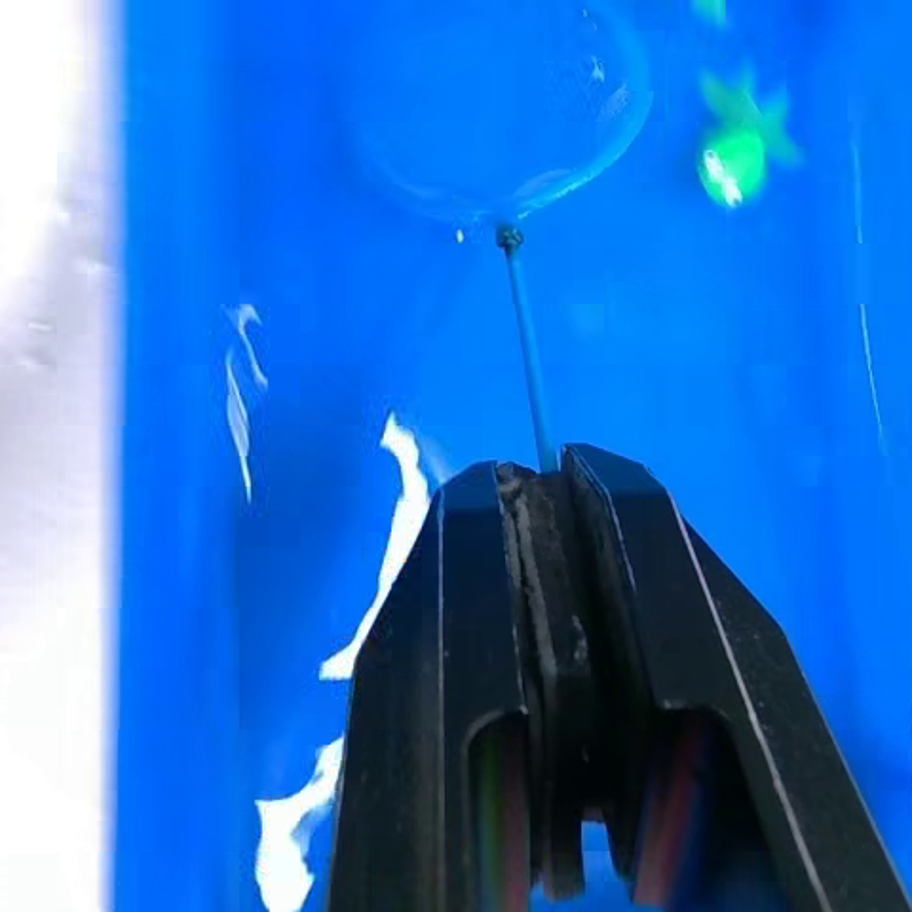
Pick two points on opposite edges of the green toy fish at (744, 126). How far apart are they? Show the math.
Physical span ≈ 2.9 cm
Edges: (739, 81), (754, 196)
Span in pixels = √((754 - 739)² + (196 - 81)²) = 116 px
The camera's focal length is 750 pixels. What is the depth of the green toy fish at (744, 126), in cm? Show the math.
Depth = focal length × physical span / span in pixels = 750 × 2.9 / 116 = 18.8 cm
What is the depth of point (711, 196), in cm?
17.7
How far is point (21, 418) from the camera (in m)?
0.143
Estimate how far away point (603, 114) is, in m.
0.156
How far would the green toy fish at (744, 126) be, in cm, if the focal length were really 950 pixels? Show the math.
Depth = focal length × physical span / span in pixels = 950 × 2.9 / 116 = 23.8 cm
